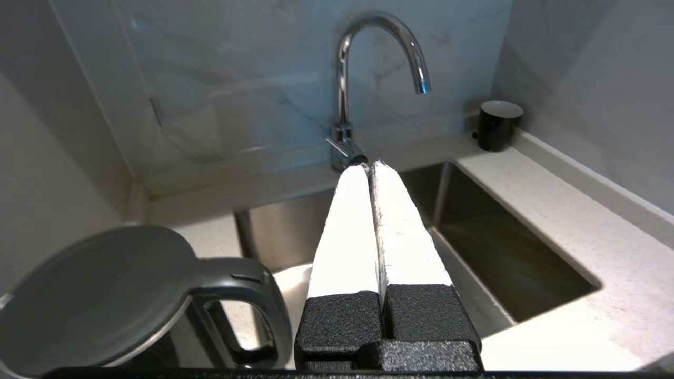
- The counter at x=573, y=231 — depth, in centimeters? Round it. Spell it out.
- sixty centimetres
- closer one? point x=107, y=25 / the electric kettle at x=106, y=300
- the electric kettle at x=106, y=300
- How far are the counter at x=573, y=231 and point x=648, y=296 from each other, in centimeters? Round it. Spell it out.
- fourteen centimetres
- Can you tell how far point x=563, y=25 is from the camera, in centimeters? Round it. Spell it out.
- sixty-five centimetres
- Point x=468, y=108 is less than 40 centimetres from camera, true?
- no
